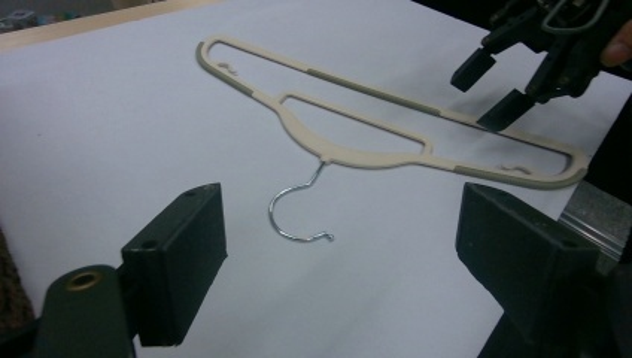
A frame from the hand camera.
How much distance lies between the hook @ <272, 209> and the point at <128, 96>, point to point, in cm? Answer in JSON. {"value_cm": 19.4}
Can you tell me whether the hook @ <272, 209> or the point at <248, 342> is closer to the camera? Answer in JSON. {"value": "point at <248, 342>"}
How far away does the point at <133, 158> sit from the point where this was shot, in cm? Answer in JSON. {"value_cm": 25.6}
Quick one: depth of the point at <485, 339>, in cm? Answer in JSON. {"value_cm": 18.8}
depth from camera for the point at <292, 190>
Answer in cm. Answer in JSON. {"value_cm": 25.0}
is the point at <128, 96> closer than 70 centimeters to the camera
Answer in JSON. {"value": true}
